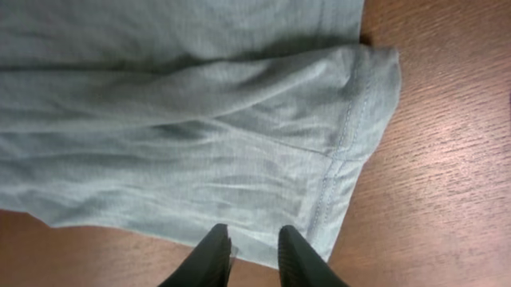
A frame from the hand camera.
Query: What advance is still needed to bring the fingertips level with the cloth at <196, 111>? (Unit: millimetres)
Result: 78
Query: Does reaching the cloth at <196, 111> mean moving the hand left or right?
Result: left
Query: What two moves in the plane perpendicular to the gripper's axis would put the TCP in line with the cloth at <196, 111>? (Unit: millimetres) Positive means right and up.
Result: -35, 24
